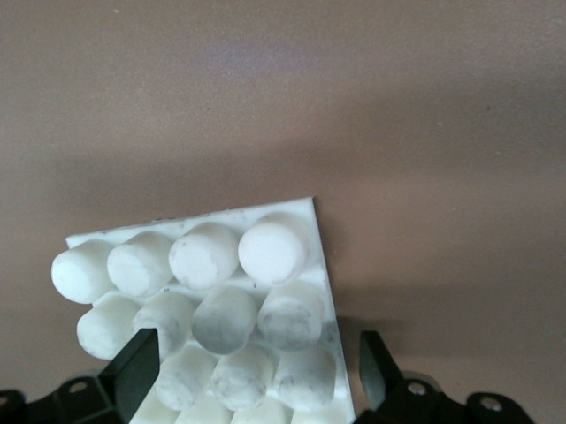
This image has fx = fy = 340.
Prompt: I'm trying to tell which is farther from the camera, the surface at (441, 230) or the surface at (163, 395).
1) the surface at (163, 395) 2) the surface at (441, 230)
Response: 1) the surface at (163, 395)

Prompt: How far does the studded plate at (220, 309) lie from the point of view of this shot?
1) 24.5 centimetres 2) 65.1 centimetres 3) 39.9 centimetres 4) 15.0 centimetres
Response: 4) 15.0 centimetres

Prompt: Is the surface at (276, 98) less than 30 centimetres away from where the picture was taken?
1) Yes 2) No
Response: 1) Yes

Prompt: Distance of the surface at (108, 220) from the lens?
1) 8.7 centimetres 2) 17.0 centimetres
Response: 2) 17.0 centimetres

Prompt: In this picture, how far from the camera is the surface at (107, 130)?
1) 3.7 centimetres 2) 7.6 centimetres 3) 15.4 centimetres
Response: 3) 15.4 centimetres

